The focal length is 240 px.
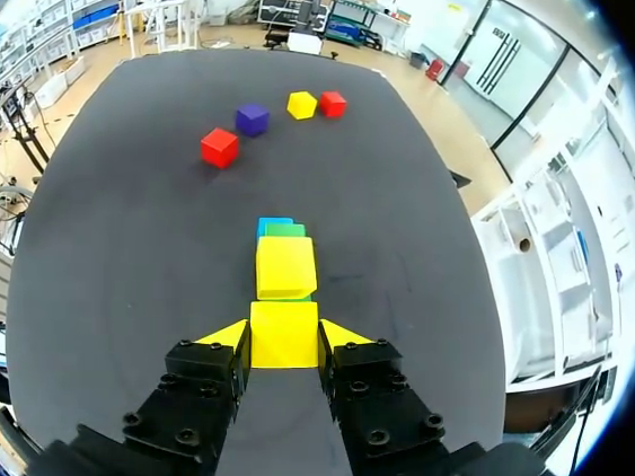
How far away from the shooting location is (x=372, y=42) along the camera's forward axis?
293.7cm

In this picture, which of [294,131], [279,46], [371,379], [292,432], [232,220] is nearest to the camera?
[371,379]

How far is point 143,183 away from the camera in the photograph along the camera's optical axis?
20.7cm

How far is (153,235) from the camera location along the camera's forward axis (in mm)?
189

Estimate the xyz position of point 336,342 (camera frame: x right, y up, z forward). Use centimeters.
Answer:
(0.8, -4.2, 9.0)

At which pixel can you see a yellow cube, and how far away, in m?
(283, 333), 0.105 m

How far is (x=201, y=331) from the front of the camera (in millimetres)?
169

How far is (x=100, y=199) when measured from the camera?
0.182 meters

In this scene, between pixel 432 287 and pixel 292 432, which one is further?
pixel 432 287

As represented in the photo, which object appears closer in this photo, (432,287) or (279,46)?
(432,287)

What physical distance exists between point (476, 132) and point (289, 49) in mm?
2693

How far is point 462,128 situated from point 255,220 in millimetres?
3295

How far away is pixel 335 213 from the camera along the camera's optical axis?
259mm

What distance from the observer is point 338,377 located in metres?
0.072

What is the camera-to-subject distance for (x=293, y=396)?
0.167 metres

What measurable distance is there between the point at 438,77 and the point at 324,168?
14.999 feet

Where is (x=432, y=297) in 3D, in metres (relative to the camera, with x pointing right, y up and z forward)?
(0.135, -0.068, 0.249)

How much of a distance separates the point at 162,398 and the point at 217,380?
20 mm
